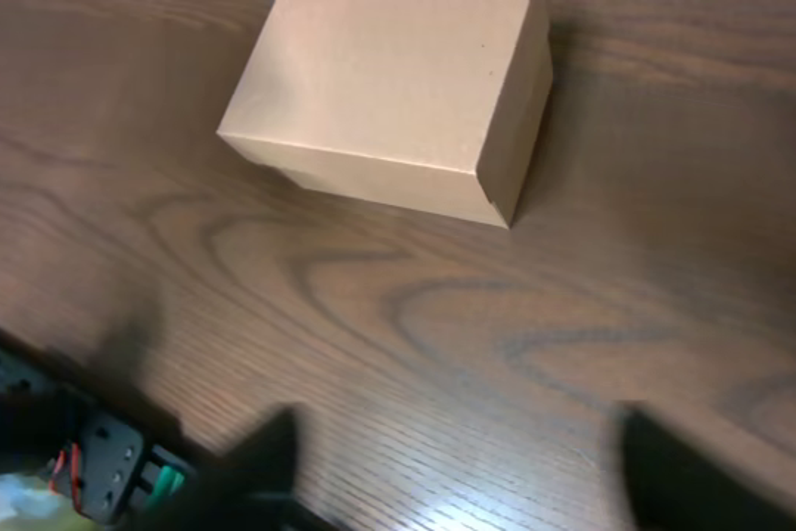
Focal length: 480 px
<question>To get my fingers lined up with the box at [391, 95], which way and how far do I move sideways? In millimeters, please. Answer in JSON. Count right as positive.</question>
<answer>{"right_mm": -40}</answer>
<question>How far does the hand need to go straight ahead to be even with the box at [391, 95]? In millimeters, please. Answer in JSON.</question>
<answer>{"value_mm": 237}</answer>
